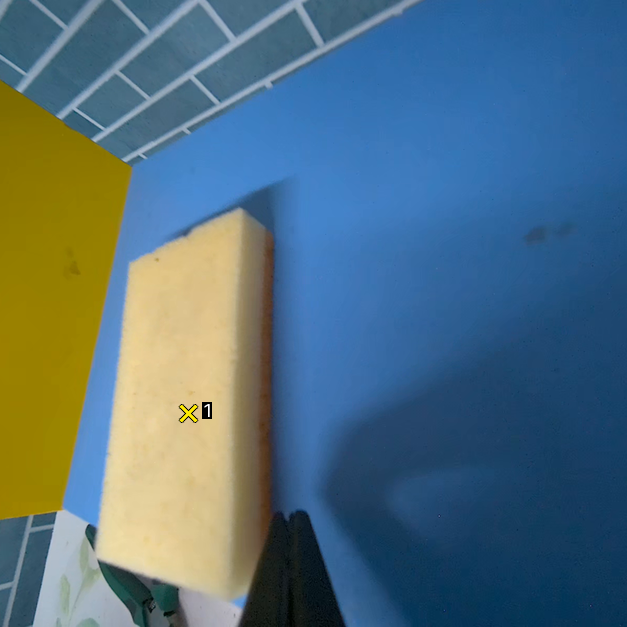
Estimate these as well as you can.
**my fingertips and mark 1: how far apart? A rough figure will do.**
5 cm

